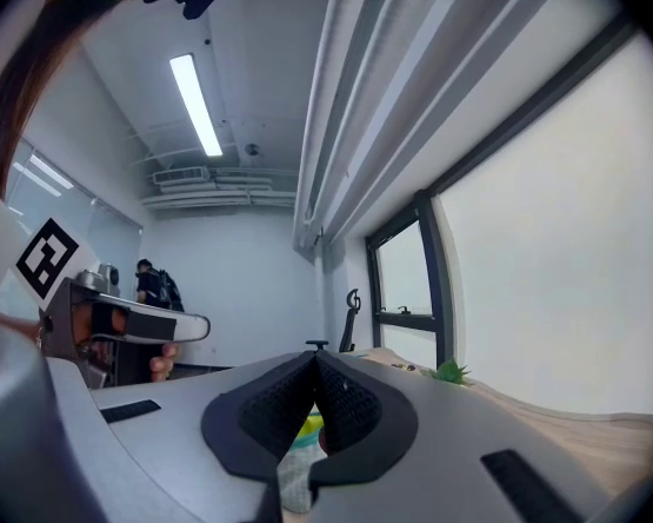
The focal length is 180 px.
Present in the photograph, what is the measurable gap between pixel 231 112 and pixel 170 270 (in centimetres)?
261.2

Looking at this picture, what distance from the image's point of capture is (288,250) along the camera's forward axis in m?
2.899

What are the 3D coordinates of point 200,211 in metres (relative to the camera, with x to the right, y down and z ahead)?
(-2.288, -0.931, 2.748)

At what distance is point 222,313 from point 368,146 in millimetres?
2832

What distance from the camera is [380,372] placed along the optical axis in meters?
0.073

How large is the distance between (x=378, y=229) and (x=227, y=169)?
2479mm

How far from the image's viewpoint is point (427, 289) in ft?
3.924

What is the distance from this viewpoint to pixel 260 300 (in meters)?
2.618

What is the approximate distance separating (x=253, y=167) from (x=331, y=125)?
2.199m

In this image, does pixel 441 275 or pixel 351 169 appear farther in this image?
pixel 351 169

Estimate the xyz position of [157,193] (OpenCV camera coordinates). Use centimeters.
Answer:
(-285.0, -117.4, 217.0)

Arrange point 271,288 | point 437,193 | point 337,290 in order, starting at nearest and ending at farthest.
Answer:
point 437,193 → point 337,290 → point 271,288

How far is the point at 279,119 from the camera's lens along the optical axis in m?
1.861

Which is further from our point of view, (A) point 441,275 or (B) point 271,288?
(B) point 271,288

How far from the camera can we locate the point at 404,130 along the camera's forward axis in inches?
34.08

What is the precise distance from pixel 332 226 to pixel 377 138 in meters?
1.321

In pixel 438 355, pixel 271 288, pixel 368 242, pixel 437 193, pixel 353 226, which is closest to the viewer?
pixel 438 355

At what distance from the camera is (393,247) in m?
1.613

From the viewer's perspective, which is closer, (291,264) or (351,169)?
(351,169)

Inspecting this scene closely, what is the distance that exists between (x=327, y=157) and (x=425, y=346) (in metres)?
1.543

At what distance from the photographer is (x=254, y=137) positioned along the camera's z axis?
2.068 m

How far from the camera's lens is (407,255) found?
55.64 inches

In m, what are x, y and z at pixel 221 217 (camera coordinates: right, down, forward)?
(-1.848, -0.795, 2.805)
